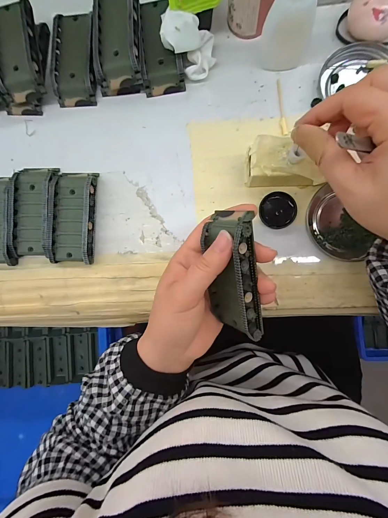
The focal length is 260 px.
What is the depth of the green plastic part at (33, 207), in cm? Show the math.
Edge pixels: (35, 168), (35, 255)
Actual span ≈ 9.3 cm
Span in the image = 255 − 168 = 87 px
Depth = focal length × actual span / span in the image = 260 × 9.3 / 87 = 27.8 cm
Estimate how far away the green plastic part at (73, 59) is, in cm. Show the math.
Edge pixels: (69, 15), (74, 106)
Actual span ≈ 9.9 cm
Span in the image = √((74 − 69)² + (106 − 15)²) = 91 px
Depth = focal length × actual span / span in the image = 260 × 9.9 / 91 = 28.3 cm
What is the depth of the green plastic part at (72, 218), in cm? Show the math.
Edge pixels: (76, 173), (71, 261)
Actual span ≈ 9.3 cm
Span in the image = √((76 − 71)² + (261 − 173)²) = 88 px
Depth = focal length × actual span / span in the image = 260 × 9.3 / 88 = 27.5 cm
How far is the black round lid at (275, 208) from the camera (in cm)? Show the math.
Edge pixels: (258, 210), (297, 210)
Actual span ≈ 3.9 cm
Span in the image = 297 − 258 = 39 px
Depth = focal length × actual span / span in the image = 260 × 3.9 / 39 = 26.0 cm
